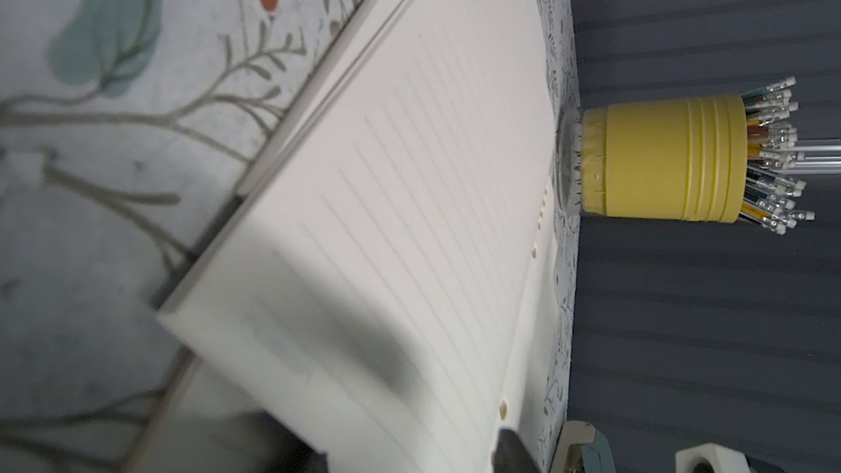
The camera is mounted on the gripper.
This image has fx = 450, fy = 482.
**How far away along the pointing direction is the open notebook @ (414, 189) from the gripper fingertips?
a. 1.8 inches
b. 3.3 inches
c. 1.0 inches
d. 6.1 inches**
a

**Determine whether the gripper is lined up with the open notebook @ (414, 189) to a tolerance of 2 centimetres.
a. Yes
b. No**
b

